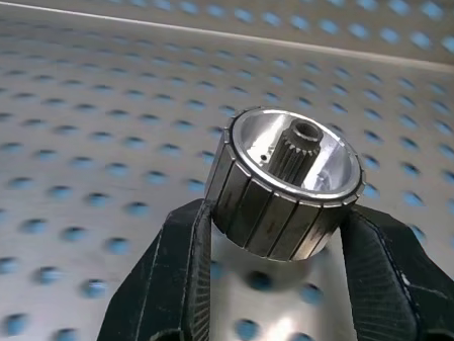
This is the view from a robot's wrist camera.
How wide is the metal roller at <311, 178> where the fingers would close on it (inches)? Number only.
1.3

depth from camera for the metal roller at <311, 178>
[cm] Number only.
10.1

